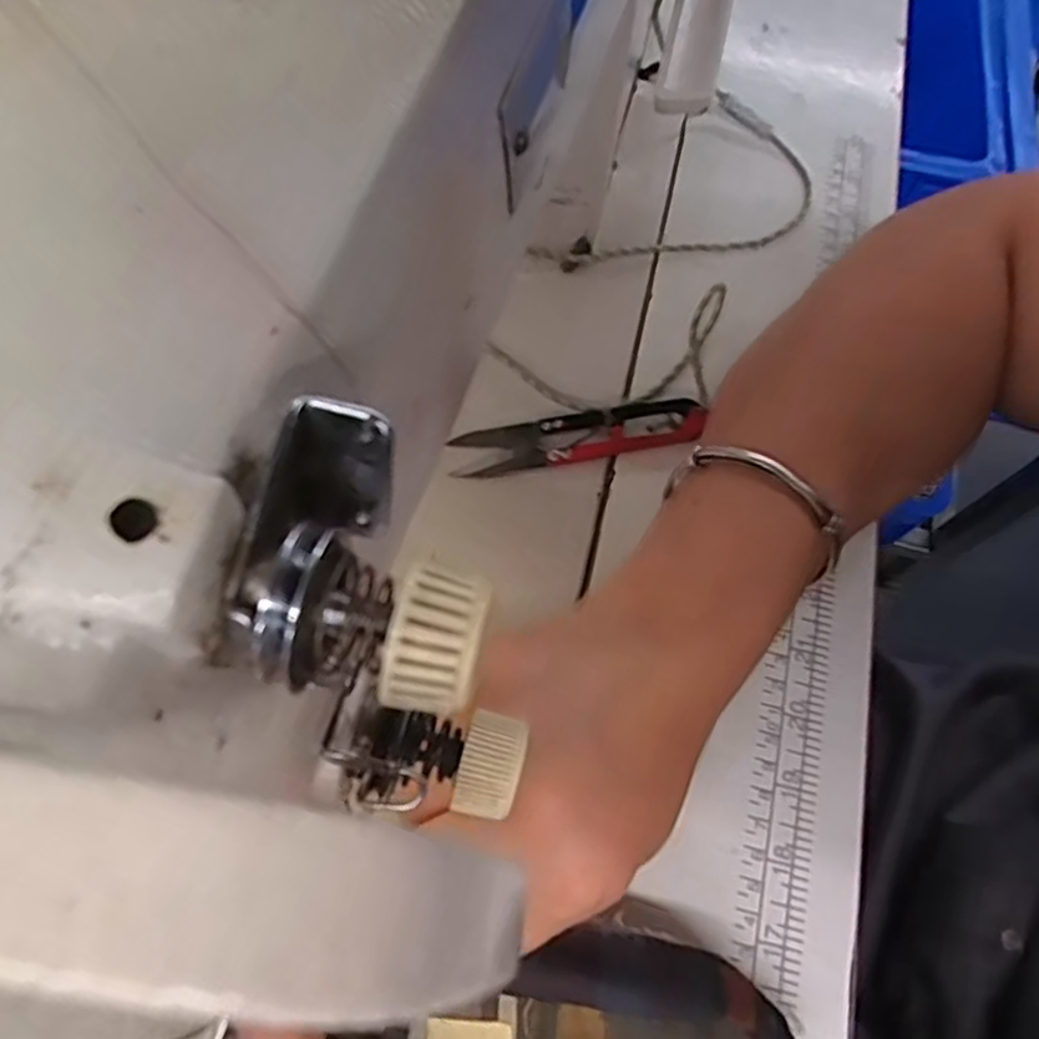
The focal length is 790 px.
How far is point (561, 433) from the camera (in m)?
0.325
